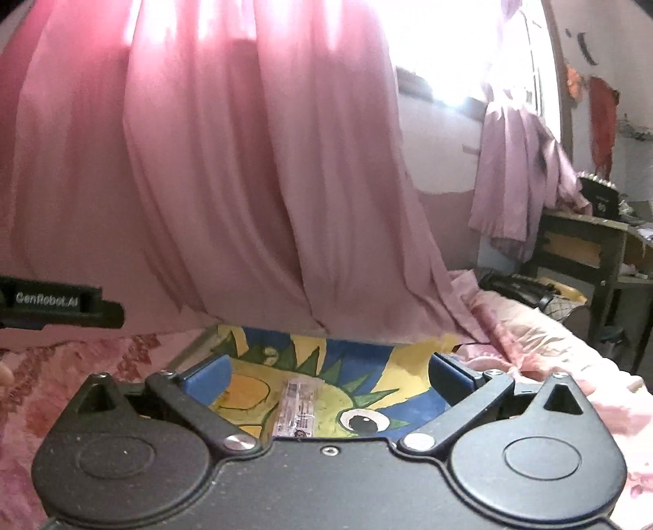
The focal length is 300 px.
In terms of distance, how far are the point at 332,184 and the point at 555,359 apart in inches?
20.62

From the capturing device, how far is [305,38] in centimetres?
45.5

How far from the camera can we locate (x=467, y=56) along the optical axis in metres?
0.71

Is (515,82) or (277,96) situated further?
(515,82)

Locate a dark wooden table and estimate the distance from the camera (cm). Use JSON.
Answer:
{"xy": [583, 244], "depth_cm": 64.4}

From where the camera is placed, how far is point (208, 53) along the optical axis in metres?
0.44

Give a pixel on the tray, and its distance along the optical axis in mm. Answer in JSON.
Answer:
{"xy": [379, 369], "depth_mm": 416}

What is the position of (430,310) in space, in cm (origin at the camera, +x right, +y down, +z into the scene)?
(20.4, 5.9, 59.5)

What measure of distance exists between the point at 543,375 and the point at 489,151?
0.66 metres

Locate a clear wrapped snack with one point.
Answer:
(295, 410)

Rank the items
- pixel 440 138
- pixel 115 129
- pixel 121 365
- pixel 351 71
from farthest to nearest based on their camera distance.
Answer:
pixel 440 138 > pixel 351 71 > pixel 115 129 > pixel 121 365

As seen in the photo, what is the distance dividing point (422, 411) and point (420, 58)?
0.87 m

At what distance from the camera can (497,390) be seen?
76mm

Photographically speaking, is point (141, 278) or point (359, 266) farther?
point (359, 266)

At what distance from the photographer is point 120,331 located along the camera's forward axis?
41.1 centimetres

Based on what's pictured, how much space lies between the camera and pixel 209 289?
1.780 feet

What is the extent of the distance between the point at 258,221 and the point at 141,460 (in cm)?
56.7

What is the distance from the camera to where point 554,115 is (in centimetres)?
84.3

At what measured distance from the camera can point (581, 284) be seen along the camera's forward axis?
64.2cm

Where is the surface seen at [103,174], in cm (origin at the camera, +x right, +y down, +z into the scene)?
(-44.8, -21.2, 45.3)
